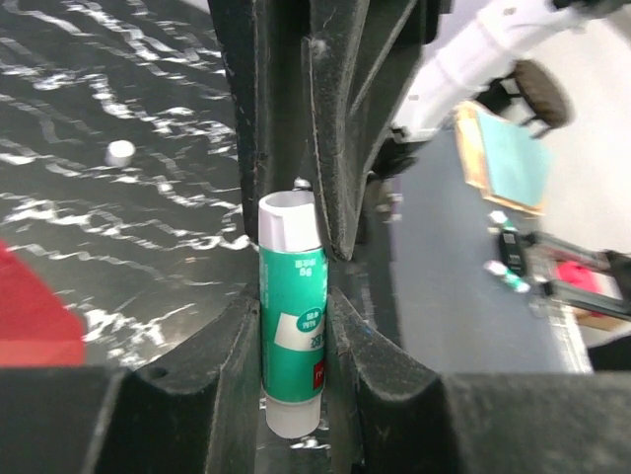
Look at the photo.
Q: i need the depth for pixel (408,276)
In mm, please. Format: JSON
A: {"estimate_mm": 624}
Q: What's the camera depth reading for pixel (252,22)? In mm, please. Format: JSON
A: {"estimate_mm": 98}
Q: Let me know the depth of pixel (265,265). In mm, please. Format: JSON
A: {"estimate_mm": 113}
Q: in the picture how much farther away pixel (113,306) is than pixel (300,325)
In mm, please. Format: JSON
A: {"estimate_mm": 265}
Q: i need the depth for pixel (448,137)
In mm, please. Format: JSON
A: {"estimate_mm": 882}
Q: From this vantage point, how far off is pixel (3,157)? In mm, please. Format: JSON
A: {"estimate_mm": 383}
Q: Measure how far pixel (448,137) and pixel (252,22) are from each other. In mm, please. Format: JSON
A: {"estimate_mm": 848}
